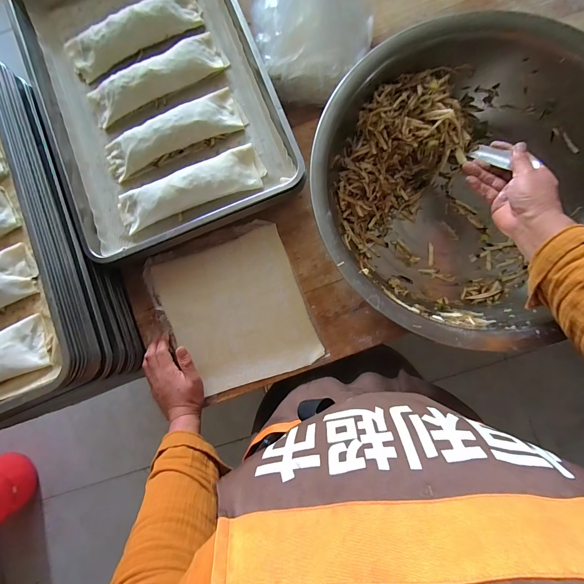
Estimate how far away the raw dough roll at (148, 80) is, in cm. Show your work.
Endpoints: (94, 110), (216, 47)
Actual size ≈ 25.2 cm
Apparent size = √((216 - 94)² + (110 - 47)²) = 137 px
Focal length ≈ 300 px
Distance = focal length × actual size / apparent size = 300 × 25.2 / 137 = 55.2 cm
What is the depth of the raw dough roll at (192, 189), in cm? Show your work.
Endpoints: (120, 216), (262, 164)
Actual size ≈ 26.5 cm
Apparent size = √((262 - 120)² + (216 - 164)²) = 151 px
Distance = focal length × actual size / apparent size = 300 × 26.5 / 151 = 52.6 cm
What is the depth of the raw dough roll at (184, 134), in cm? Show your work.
Endpoints: (108, 162), (238, 105)
Actual size ≈ 25.4 cm
Apparent size = √((238 - 108)² + (162 - 105)²) = 142 px
Distance = focal length × actual size / apparent size = 300 × 25.4 / 142 = 53.7 cm
